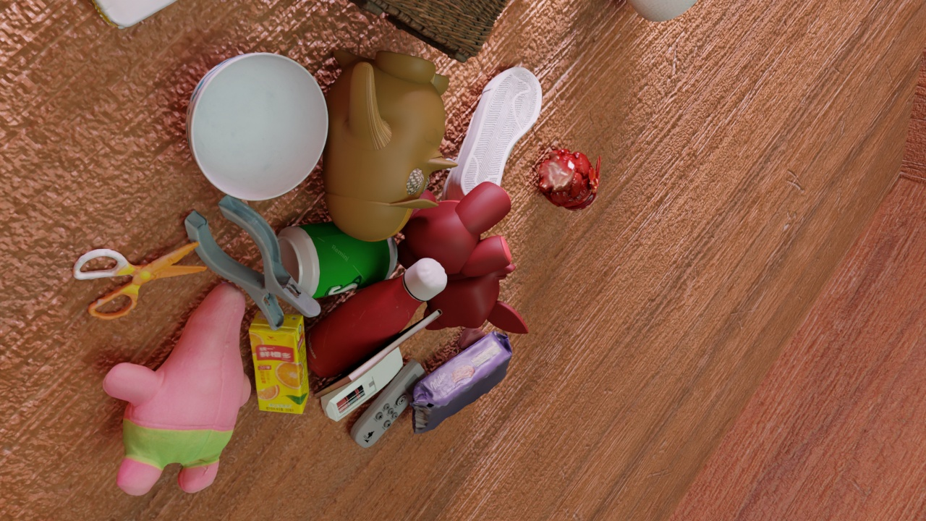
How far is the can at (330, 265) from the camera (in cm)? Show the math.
Opposite edges: (283, 266), (397, 245)
Actual span across the view ≈ 14.0 cm
Span in the image = √((397 - 283)² + (266 - 245)²) = 116 px
Focal length ≈ 660 px
Distance from the camera = focal length × actual span / span in the image = 660 × 14.0 / 116 = 79.7 cm
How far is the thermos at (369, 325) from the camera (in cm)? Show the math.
Opposite edges: (309, 366), (441, 265)
Actual span across the view ≈ 20.4 cm
Span in the image = √((441 - 309)² + (366 - 265)²) = 166 px
Distance from the camera = focal length × actual span / span in the image = 660 × 20.4 / 166 = 81.1 cm
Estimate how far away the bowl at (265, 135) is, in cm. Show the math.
Opposite edges: (256, 52), (256, 201)
Actual span across the view ≈ 14.9 cm
Span in the image = 201 - 52 = 149 px
Distance from the camera = focal length × actual span / span in the image = 660 × 14.9 / 149 = 66.0 cm
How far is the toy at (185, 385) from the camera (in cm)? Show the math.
Opposite edges: (208, 293), (208, 486)
Actual span across the view ≈ 21.4 cm
Span in the image = 486 - 293 = 193 px
Distance from the camera = focal length × actual span / span in the image = 660 × 21.4 / 193 = 73.2 cm
